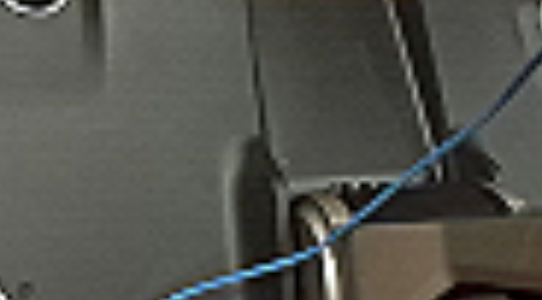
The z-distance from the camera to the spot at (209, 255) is 407 millimetres.
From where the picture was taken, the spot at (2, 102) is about 401 millimetres away.
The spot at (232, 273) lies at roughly 405 millimetres from the camera.
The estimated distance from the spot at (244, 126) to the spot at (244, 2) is 116 millimetres.
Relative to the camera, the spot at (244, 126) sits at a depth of 443 millimetres.
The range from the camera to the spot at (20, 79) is 408 millimetres.
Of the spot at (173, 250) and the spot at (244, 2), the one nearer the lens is the spot at (173, 250).
